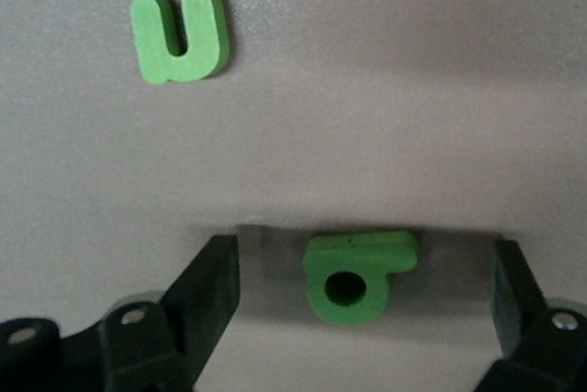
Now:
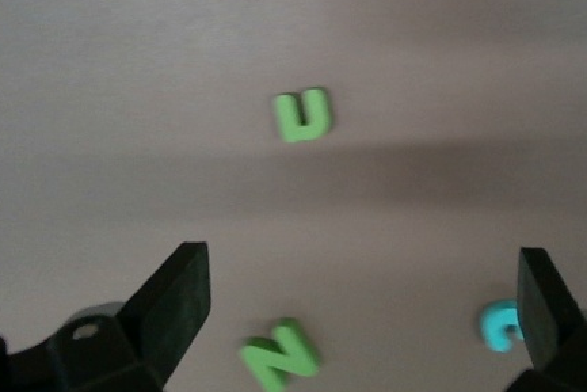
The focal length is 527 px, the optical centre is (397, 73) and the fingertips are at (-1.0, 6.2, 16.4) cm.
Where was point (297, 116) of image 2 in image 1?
[171, 39]
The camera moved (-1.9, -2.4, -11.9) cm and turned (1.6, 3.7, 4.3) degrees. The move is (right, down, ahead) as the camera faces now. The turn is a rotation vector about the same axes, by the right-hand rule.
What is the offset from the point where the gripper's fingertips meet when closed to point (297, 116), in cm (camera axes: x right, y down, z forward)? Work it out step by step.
In image 1: (171, 39)
Lens distortion: small
Without the rotation = (171, 39) rotated by (-1.6, -3.7, -4.3) degrees = (128, 72)
Shift in x = 128 - 297 = -169 px
Pixels from centre = 128 - 397 = -269 px
Depth = (focal length * move right - pixels from centre * move ahead) / shift = (527 * (-1.9) - (-269) * (-11.9)) / (-169) = (-1001.3 - 3201.1) / (-169) = -4202.4 / (-169) = 24.9 cm
Right of the camera = (x - centre x) * depth / focal length = (297 - 397) * 24.9 / 527 = -4.7 cm
Down from the camera = (y - centre y) * depth / focal length = (116 - 73) * 24.9 / 527 = 2.0 cm
From the fingertips = (right, down, depth) - fingertips = (-4.7, 2.0, 24.9) - (-1.0, 6.2, 16.4) = (-3.7, -4.2, 8.5) cm
Between the fingers? no
